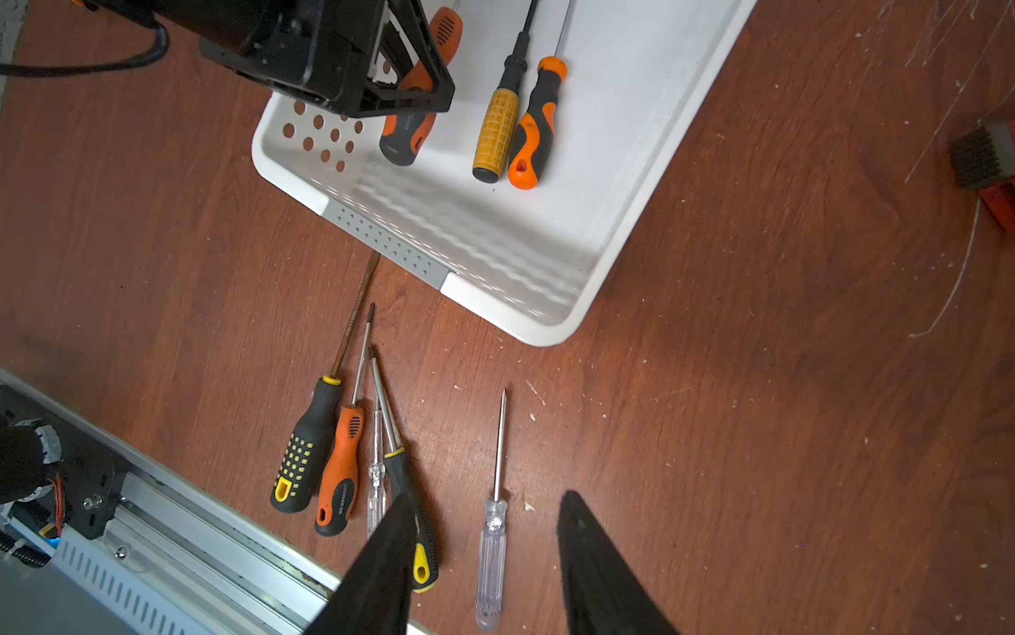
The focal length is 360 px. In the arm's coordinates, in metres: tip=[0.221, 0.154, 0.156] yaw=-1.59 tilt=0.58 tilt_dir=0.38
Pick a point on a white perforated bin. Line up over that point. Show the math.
White perforated bin: at (516, 252)
Where the gripper would land: (539, 404)
Error right in the image ≈ -0.015 m
Error up in the image ≈ 0.097 m
Image right, in the arm's axes = (cos(yaw), sin(yaw)) = (cos(-1.59), sin(-1.59)) = (-0.019, -1.000)
Image up, in the arm's axes = (-sin(yaw), cos(yaw)) = (1.000, -0.019)
Move = error right * image right + error up * image up = -0.015 * (-0.019, -1.000) + 0.097 * (1.000, -0.019) = (0.097, 0.013) m
New position = tip + move = (0.221, 0.154) + (0.097, 0.013) = (0.318, 0.167) m
Length of the move = sqrt(0.097^2 + 0.013^2) = 0.098 m
Lined up before the move (within 0.02 m)? 0.098 >= 0.02, so no
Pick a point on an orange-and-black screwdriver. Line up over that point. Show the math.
Orange-and-black screwdriver: at (407, 128)
Where the gripper would land: (539, 404)
Error right in the image ≈ -0.073 m
Error up in the image ≈ 0.160 m
Image right, in the arm's axes = (cos(yaw), sin(yaw)) = (cos(-1.59), sin(-1.59)) = (-0.019, -1.000)
Image up, in the arm's axes = (-sin(yaw), cos(yaw)) = (1.000, -0.019)
Move = error right * image right + error up * image up = -0.073 * (-0.019, -1.000) + 0.160 * (1.000, -0.019) = (0.161, 0.070) m
New position = tip + move = (0.221, 0.154) + (0.161, 0.070) = (0.382, 0.224) m
Length of the move = sqrt(0.161^2 + 0.070^2) = 0.176 m
Lined up before the move (within 0.02 m)? 0.176 >= 0.02, so no
